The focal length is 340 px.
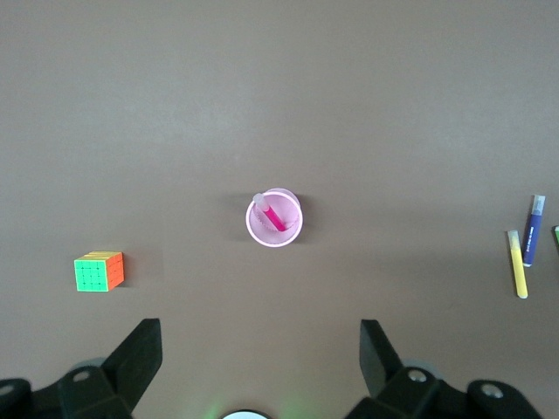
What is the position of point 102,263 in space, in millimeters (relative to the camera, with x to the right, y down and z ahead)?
(-327, 91, 614)

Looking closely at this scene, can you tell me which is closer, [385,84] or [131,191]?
[385,84]

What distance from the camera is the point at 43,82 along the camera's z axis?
2.051 feet

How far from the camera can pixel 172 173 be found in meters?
0.635

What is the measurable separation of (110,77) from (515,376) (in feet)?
3.130

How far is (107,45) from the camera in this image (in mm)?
608

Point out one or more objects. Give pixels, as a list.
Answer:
- pink cup (290, 229)

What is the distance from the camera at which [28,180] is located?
65.6 cm

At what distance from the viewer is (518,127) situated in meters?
0.583

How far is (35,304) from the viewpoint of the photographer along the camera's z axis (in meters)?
0.695

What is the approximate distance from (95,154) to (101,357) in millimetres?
421

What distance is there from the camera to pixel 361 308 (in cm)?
65.0

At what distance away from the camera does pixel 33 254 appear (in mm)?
678

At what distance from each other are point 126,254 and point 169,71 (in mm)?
359

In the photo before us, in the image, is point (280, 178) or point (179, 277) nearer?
point (280, 178)

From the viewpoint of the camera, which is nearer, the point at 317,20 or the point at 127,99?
the point at 317,20

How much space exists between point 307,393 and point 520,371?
415 mm

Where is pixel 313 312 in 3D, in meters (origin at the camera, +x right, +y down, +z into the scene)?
(0.060, 0.194, 0.658)
